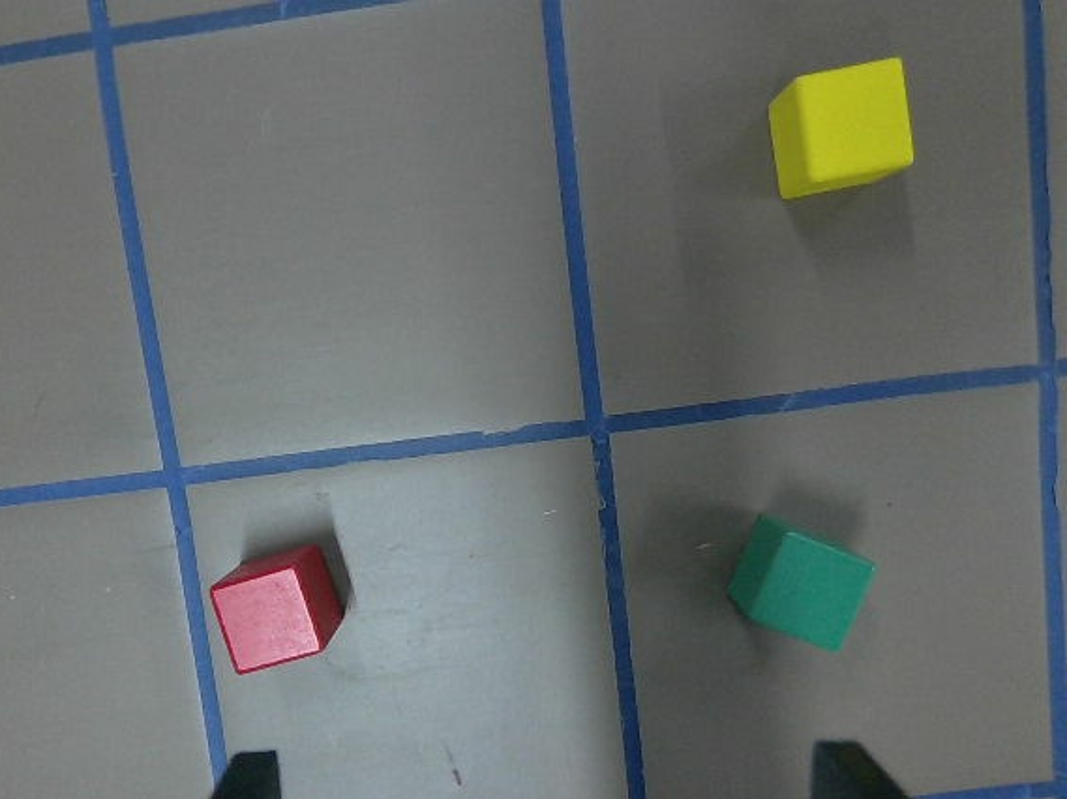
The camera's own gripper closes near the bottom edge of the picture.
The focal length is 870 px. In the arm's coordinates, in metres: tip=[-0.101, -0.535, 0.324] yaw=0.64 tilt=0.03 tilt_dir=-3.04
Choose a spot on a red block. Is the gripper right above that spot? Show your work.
Red block: at (276, 604)
Going straight down, the gripper lands at: (511, 503)
Gap right in the image ≈ -0.122 m
Gap up in the image ≈ -0.044 m
Image right, in the arm's axes = (cos(yaw), sin(yaw)) = (cos(0.64), sin(0.64)) = (0.802, 0.597)
Image up, in the arm's axes = (-sin(yaw), cos(yaw)) = (-0.597, 0.802)
Move = gap right × image right + gap up × image up = -0.122 × (0.802, 0.597) + (-0.044) × (-0.597, 0.802) = (-0.072, -0.108) m
New position = tip + move = (-0.101, -0.535) + (-0.072, -0.108) = (-0.173, -0.643) m
Distance to move = √((-0.072)² + (-0.108)²) = 0.130 m
Lined up (within 0.02 m)? 0.130 ≥ 0.02, so no
